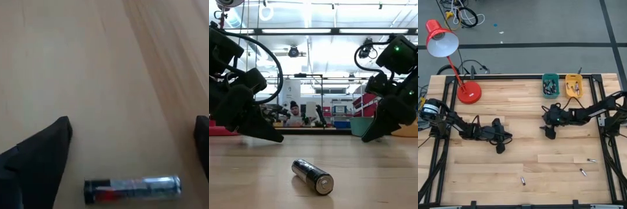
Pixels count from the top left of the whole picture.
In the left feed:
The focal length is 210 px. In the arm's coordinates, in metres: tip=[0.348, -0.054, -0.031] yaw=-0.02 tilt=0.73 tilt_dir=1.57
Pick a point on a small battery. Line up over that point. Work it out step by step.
Small battery: pixel (132, 187)
Where the gripper would land: (127, 129)
Error right in the image ≈ 0.000 m
Error up in the image ≈ -0.027 m
Image right, in the arm's axes = (cos(yaw), sin(yaw)) = (cos(-0.02), sin(-0.02)) = (1.000, -0.020)
Image up, in the arm's axes = (-sin(yaw), cos(yaw)) = (0.020, 1.000)
Move = error right * image right + error up * image up = 0.000 * (1.000, -0.020) + (-0.027) * (0.020, 1.000) = (-0.001, -0.027) m
Goal = tip + move = (0.348, -0.054) + (-0.001, -0.027) = (0.347, -0.081) m
Distance to move = sqrt((-0.001)^2 + (-0.027)^2) = 0.027 m
Lined up to begin with (within 0.02 m)? 0.027 >= 0.02, so no
